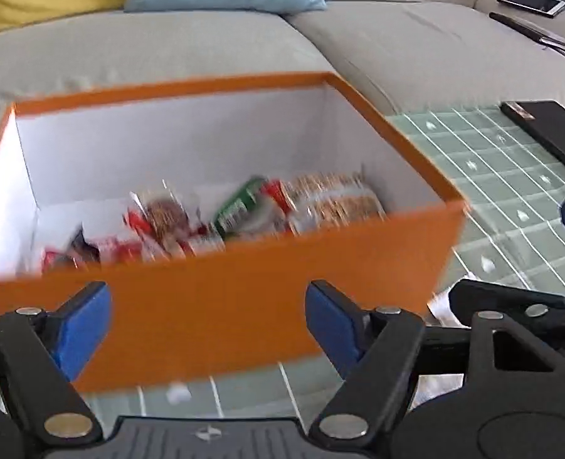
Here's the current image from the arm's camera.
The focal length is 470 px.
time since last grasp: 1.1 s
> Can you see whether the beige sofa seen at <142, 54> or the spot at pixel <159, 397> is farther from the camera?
the beige sofa seen at <142, 54>
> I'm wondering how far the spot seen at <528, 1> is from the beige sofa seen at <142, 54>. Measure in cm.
119.4 centimetres
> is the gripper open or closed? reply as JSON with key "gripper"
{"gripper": "open"}
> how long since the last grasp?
It has been 1.1 s since the last grasp.
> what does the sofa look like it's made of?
The sofa looks like it's covered in fabric.
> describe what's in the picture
A black gripper with blue finger pads is in front of an open orange box with a white interior holding several packaged items, on a green grid-patterned surface by a beige sofa.
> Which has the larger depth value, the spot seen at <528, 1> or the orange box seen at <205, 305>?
the spot seen at <528, 1>
